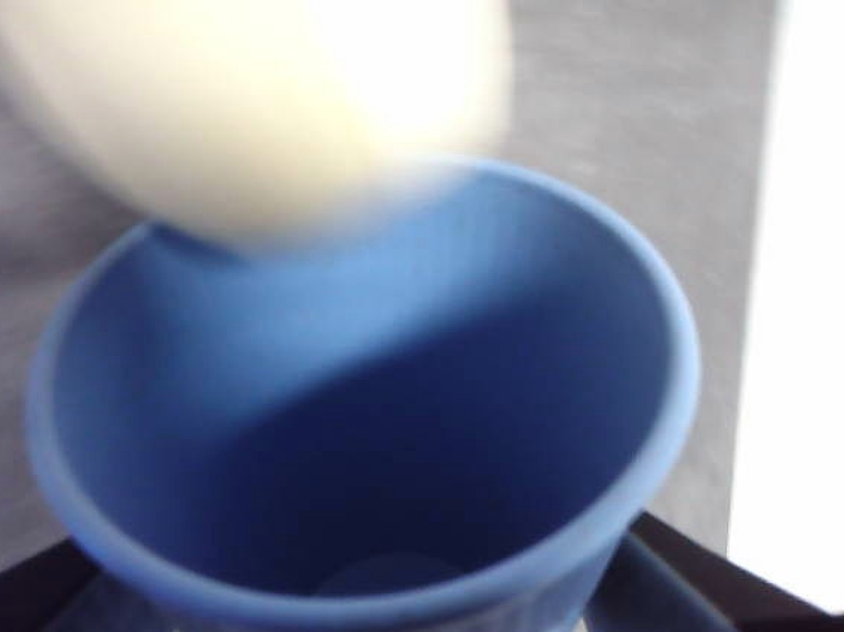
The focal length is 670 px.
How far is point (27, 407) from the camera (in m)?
0.073
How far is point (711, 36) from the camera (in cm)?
46.2
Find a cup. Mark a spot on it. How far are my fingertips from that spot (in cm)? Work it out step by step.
Where the fingertips would meet: at (380, 483), depth ≈ 13.4 cm
Cup: at (371, 453), depth ≈ 14.3 cm
Ahead = object depth - fingertip depth = 14.3 - 13.4 = 0.9 cm
Right of the fingertips ≈ -0.2 cm
Down from the fingertips ≈ -0.5 cm
Total distance = sqrt(ahead^2 + right^2 + down^2) = sqrt(0.9^2 + (-0.2)^2 + (-0.5)^2) = 1.0 cm
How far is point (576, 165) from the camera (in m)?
0.351
